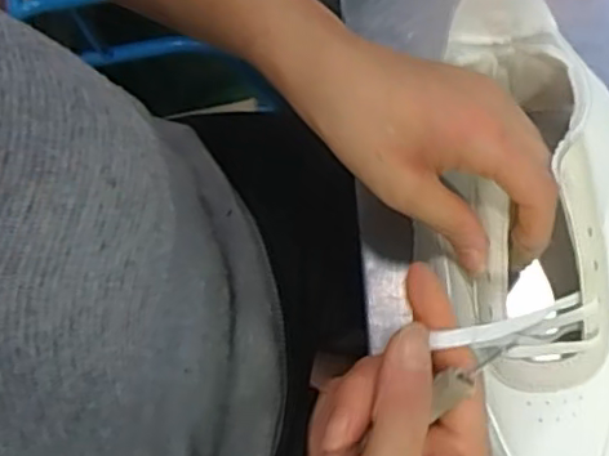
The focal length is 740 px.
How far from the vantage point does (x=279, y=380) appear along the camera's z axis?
49.9cm

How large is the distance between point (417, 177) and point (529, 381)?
116 mm

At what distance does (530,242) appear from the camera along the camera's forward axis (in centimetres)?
34.0

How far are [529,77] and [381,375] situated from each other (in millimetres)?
198

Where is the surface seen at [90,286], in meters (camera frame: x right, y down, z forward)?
(-0.071, 0.019, 0.276)

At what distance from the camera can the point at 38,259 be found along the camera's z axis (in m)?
0.26

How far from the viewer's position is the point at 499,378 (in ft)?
1.17

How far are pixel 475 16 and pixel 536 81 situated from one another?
0.06 metres

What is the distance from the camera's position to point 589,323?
34.5cm

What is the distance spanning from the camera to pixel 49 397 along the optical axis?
26.1 cm

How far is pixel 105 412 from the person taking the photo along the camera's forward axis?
27.4 cm

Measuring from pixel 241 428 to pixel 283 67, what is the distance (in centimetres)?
23.4

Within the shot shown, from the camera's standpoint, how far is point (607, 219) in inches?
13.57

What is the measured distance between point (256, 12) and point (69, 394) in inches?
6.85

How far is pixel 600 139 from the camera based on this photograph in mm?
345

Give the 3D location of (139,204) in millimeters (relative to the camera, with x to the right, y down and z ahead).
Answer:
(-58, -10, 290)

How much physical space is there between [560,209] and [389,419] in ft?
0.43

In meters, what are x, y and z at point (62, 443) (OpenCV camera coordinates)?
(-0.073, 0.066, 0.261)
